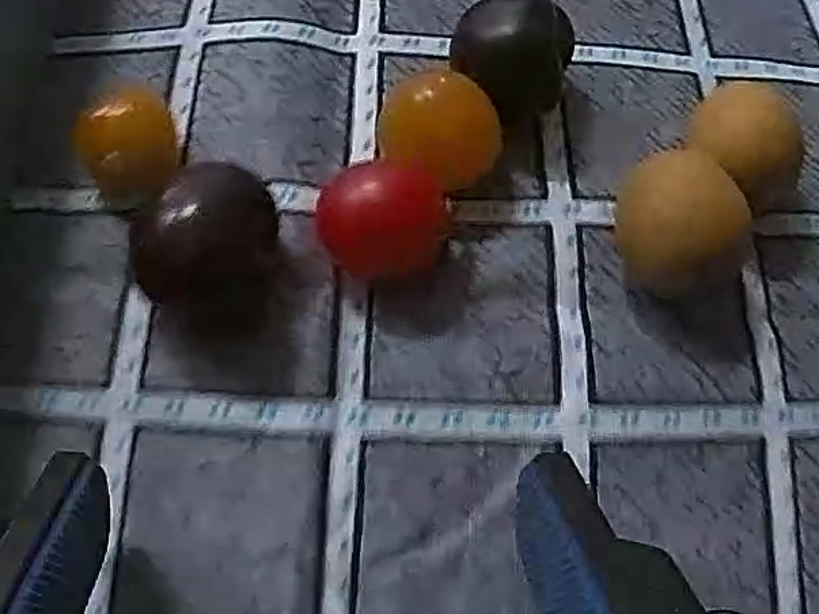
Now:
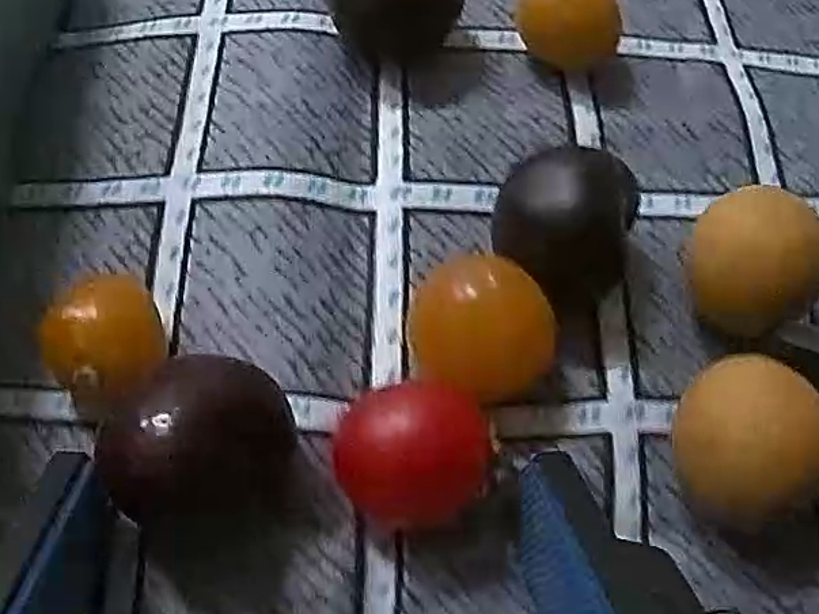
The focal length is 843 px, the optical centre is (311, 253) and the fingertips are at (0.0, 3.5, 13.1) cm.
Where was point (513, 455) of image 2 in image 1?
[468, 237]
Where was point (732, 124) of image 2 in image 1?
out of view
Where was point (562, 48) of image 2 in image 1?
out of view
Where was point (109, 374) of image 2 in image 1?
[132, 160]
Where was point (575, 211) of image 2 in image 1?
[517, 37]
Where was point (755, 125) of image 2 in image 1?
[686, 1]
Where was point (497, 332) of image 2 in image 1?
[452, 127]
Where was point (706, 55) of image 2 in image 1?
out of view
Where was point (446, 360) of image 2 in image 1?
[409, 148]
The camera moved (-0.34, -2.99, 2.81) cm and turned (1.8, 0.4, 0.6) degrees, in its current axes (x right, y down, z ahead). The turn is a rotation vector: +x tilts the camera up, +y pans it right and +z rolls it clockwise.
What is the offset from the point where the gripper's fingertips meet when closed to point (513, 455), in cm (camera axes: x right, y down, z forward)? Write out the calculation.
Same point in image 1: (468, 237)
Lens distortion: small
Corrected for the turn = (468, 237) rotated by (-1.8, -0.4, -0.6) degrees = (462, 262)
Parallax in y = 262 - 455 = -193 px
Pixels from centre = 262 - 253 = 9 px
Depth = (focal length · move down - pixels from centre · move ahead) / parallax = (843 · (-2.99) - 9 · 2.81) / (-193) = (-2520.57 - 25.29) / (-193) = -2545.86 / (-193) = 13.2 cm
Right of the camera ≈ 3.3 cm
Down from the camera ≈ 3.3 cm
From the fingertips = (right, down, depth) - fingertips = (3.3, 3.3, 13.2) - (0.0, 3.5, 13.1) = (3.3, -0.2, 0.1) cm
Is that point where the fingertips would close? maybe
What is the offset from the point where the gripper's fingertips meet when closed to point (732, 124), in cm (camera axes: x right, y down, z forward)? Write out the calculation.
Same point in image 1: out of view, so can't triangulate
Estimated depth ≈ 15.7 cm
Right of the camera ≈ 8.7 cm
Down from the camera ≈ -2.7 cm
From the fingertips = (right, down, depth) - fingertips = (8.7, -2.7, 15.7) - (0.0, 3.5, 13.1) = (8.7, -6.2, 2.6) cm
Is that point where the fingertips would close? no
